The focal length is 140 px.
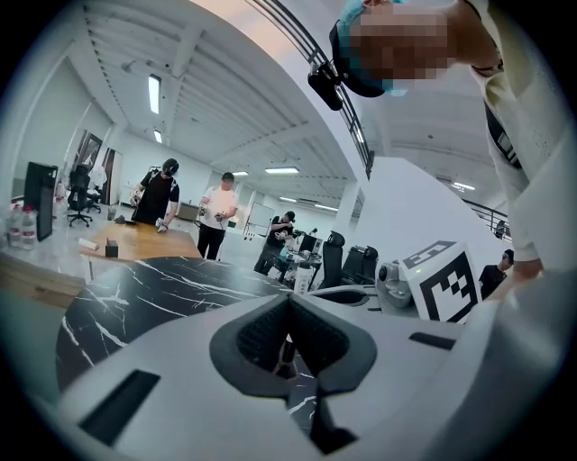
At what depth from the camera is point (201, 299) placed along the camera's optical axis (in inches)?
14.69

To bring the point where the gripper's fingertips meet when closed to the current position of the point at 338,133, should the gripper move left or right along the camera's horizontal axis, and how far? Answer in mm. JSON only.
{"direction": "right", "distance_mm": 703}

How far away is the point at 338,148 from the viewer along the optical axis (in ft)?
5.83

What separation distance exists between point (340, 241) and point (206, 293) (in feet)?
4.71

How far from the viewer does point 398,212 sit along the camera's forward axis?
2.82 meters

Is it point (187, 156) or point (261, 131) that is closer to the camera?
point (261, 131)

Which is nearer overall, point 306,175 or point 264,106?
point 264,106

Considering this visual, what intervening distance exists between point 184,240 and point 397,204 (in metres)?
4.31

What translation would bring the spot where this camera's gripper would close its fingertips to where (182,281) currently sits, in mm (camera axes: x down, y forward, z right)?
(139, 296, -387)

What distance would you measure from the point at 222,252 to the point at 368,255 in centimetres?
343.9

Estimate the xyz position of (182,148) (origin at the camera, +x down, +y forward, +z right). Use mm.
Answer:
(-3130, 4059, -4053)

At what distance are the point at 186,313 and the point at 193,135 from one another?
4.81 m

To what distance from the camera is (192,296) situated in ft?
1.20

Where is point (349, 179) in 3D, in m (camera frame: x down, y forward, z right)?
(-1.024, 2.611, 1.295)

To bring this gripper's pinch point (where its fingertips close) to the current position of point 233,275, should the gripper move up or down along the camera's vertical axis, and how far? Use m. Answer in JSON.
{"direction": "down", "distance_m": 0.170}

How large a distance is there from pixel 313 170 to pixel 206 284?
3.51 m

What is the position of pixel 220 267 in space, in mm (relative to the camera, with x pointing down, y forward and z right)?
(195, 622, -330)

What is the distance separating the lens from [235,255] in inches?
149.41

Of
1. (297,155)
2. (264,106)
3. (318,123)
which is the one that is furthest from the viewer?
(297,155)

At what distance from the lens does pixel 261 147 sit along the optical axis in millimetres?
2778

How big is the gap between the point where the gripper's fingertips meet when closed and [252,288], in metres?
0.53

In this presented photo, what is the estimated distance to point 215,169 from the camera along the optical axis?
17.285 feet

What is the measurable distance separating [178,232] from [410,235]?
177.75 inches

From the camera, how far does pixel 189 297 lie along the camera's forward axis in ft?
1.17

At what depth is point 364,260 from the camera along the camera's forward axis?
65.82 inches

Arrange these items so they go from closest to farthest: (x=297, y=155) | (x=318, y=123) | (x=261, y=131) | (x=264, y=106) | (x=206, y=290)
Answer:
(x=206, y=290), (x=318, y=123), (x=264, y=106), (x=261, y=131), (x=297, y=155)

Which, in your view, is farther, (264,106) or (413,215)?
(413,215)
